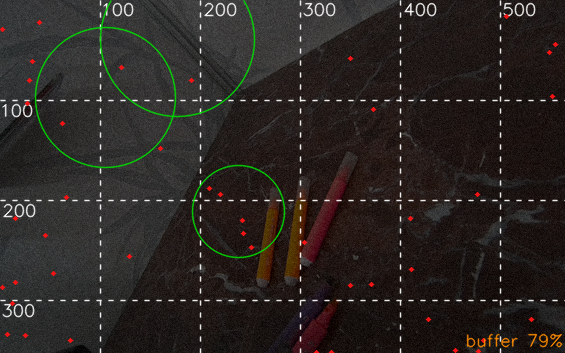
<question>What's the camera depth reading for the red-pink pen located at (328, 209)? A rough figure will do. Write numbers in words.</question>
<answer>Twelve inches</answer>
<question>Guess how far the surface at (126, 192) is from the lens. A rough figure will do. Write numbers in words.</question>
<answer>Twenty-four inches</answer>
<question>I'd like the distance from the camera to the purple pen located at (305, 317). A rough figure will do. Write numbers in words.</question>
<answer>Ten inches</answer>
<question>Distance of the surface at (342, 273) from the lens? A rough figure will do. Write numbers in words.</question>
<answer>Eleven inches</answer>
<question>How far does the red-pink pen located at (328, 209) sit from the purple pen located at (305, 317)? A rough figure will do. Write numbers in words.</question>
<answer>Four inches</answer>
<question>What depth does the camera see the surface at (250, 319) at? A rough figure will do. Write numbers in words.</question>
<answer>Twelve inches</answer>
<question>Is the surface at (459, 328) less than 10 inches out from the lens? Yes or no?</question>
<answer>Yes</answer>
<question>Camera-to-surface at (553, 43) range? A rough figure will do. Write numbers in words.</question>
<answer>Eleven inches</answer>
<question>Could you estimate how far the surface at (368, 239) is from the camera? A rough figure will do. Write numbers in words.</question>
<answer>Eleven inches</answer>
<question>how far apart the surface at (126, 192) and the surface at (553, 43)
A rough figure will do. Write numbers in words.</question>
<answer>Twenty-eight inches</answer>
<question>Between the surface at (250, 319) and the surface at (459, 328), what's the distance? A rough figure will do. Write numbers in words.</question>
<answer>Eight inches</answer>
